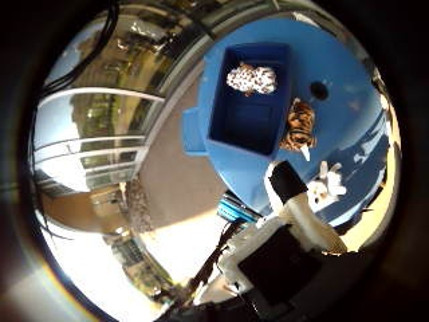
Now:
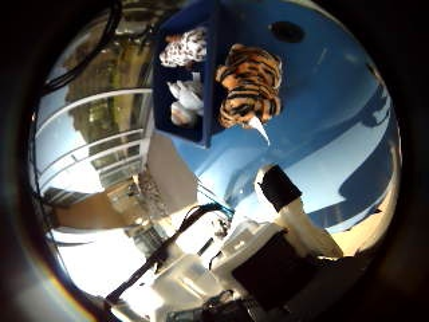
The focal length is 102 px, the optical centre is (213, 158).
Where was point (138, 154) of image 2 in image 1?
[132, 162]
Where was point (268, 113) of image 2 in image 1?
[312, 144]
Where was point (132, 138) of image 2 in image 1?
[129, 144]
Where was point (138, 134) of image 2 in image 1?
[138, 141]
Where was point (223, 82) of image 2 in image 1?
[292, 121]
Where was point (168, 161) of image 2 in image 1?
[164, 173]
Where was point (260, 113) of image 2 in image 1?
[309, 143]
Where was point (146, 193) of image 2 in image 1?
[132, 203]
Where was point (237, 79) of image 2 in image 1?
[299, 122]
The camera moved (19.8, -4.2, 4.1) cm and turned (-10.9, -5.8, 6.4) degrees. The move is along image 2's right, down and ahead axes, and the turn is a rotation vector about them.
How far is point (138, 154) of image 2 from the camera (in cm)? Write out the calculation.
Match in image 1: (132, 162)
Lens distortion: too large to triangulate
Depth ≈ 290.8 cm
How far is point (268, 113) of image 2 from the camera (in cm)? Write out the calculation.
Match in image 1: (312, 144)
Lens distortion: too large to triangulate
Depth ≈ 11.7 cm
